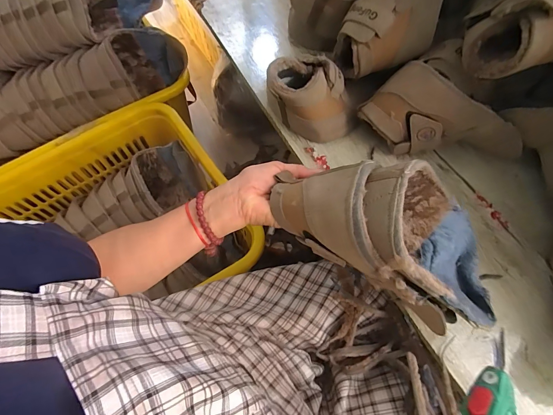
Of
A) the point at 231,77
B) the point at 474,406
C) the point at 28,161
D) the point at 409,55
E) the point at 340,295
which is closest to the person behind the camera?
the point at 474,406

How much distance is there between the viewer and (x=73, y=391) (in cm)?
16.8

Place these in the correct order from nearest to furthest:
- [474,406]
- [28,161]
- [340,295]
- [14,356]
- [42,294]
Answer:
[14,356] < [42,294] < [474,406] < [340,295] < [28,161]

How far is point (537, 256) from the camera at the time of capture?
0.474m

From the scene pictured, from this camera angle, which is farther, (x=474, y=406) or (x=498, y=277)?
(x=498, y=277)

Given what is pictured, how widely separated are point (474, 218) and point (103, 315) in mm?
523

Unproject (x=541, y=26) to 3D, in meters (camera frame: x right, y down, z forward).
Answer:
(0.304, -0.206, 0.374)

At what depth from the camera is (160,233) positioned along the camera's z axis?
35.8 centimetres

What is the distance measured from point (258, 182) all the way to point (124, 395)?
23.7 centimetres

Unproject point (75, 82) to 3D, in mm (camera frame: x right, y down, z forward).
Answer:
(-508, -315, 813)

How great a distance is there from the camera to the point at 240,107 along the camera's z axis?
1.125 meters

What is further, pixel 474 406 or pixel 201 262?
pixel 201 262

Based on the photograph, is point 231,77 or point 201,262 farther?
point 231,77

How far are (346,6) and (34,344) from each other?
2.057 ft

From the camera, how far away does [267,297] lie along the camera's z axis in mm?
467

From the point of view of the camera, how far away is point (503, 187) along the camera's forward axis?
1.754 ft

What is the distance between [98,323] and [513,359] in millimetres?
489

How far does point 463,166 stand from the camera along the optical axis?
542 millimetres

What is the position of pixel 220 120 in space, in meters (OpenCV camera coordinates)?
(-0.209, -0.319, 1.185)

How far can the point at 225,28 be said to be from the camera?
73.8 centimetres

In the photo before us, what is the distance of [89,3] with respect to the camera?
2.682ft

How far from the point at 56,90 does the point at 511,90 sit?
97.8 cm

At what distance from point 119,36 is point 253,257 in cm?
62.4
